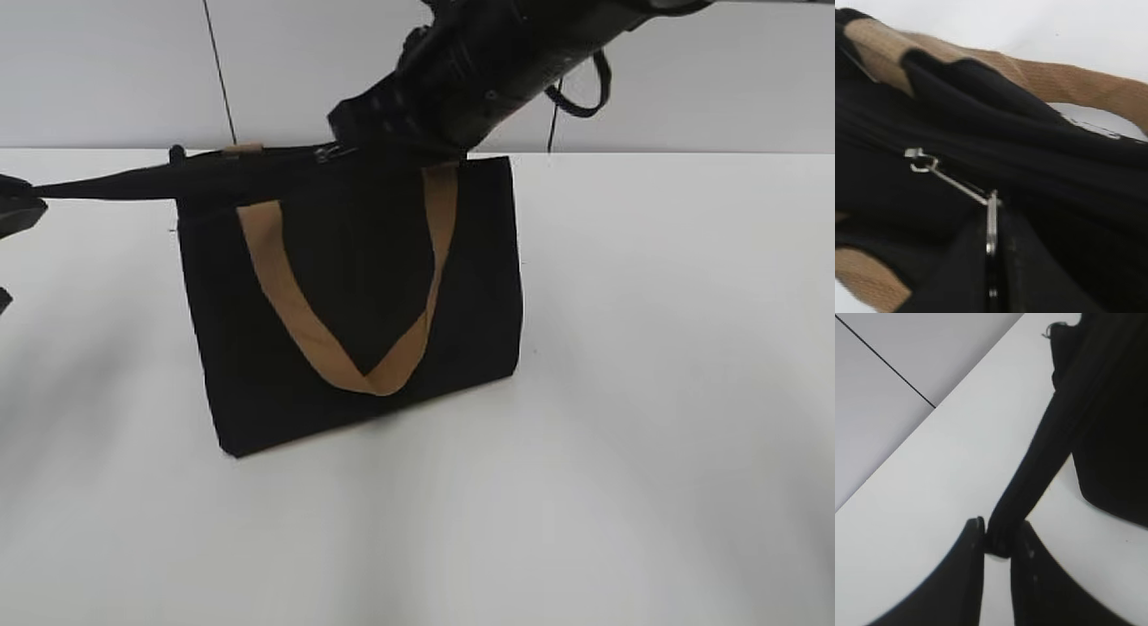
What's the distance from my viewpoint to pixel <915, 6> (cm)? 37
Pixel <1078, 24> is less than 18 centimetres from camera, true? No
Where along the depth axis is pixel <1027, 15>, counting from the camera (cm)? 34
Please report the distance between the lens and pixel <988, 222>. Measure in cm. 11
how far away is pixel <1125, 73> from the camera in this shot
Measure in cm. 31
